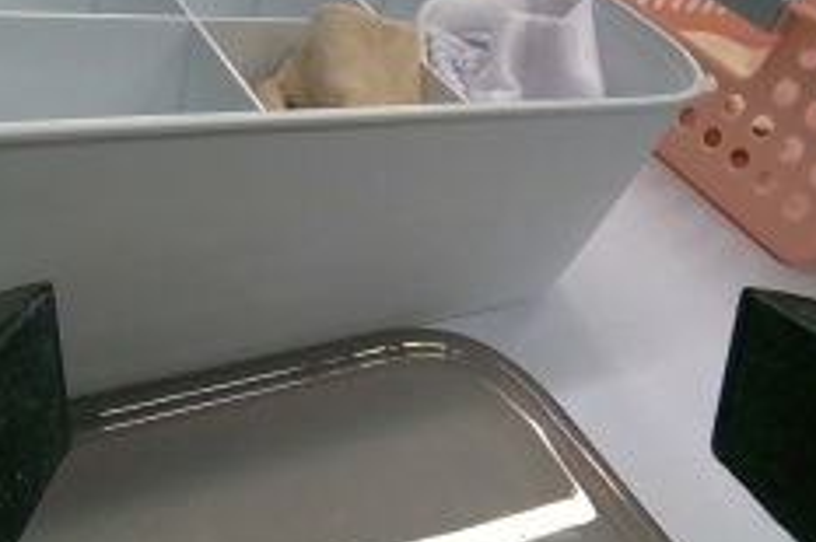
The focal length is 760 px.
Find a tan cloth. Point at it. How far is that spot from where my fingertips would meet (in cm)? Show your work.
Where the fingertips would meet: at (379, 361), depth: about 11.4 cm
Tan cloth: at (348, 68), depth: about 19.9 cm
Forward = object depth - fingertip depth = 19.9 - 11.4 = 8.5 cm
Right of the fingertips: about -0.1 cm
Down from the fingertips: about -7.1 cm
Straight-line distance = sqrt(forward^2 + right^2 + down^2) = sqrt(8.5^2 + (-0.1)^2 + (-7.1)^2) = 11.1 cm
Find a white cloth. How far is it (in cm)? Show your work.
Pixel: (509, 33)
Edges: (426, 47), (594, 37)
Apparent size = sqrt((594 - 426)^2 + (47 - 37)^2) = 168 px
True size: about 5.2 cm
Depth = focal length * true size / apparent size = 760 * 5.2 / 168 = 23.5 cm
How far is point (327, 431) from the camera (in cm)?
18.1
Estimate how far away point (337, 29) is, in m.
0.200
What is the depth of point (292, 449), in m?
0.175
